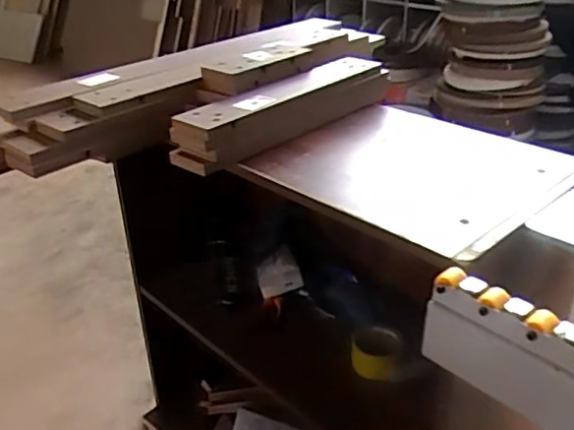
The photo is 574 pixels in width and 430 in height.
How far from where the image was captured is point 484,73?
2.650 meters

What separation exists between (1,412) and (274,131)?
1314mm

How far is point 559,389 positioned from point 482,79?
236.7cm

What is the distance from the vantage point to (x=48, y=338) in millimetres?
1944

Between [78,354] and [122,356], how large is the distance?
13.4cm

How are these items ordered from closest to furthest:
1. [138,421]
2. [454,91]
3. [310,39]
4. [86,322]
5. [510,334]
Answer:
[510,334] < [310,39] < [138,421] < [86,322] < [454,91]

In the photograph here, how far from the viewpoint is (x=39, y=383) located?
70.36 inches

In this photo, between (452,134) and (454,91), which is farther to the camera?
(454,91)

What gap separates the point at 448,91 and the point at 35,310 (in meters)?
1.956

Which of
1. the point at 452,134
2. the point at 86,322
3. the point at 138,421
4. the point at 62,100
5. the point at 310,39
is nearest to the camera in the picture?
the point at 62,100

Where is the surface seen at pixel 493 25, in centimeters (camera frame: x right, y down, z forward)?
(93.4, -85.6, 267.1)

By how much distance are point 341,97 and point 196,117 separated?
0.972 ft

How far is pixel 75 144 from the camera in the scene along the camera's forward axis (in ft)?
2.792

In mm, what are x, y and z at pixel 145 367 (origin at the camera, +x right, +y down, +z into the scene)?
(-423, 456, 1839)

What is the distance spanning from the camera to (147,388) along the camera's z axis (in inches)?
70.48

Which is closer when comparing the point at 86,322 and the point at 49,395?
the point at 49,395

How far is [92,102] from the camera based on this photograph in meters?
0.892

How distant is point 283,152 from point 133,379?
45.52 inches

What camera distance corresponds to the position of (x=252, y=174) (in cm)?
86.7

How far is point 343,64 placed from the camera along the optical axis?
1094 millimetres

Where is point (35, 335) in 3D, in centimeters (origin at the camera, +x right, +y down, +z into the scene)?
(-80.0, 38.1, 195.7)

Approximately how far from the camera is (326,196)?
794 mm

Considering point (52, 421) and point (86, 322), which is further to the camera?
point (86, 322)
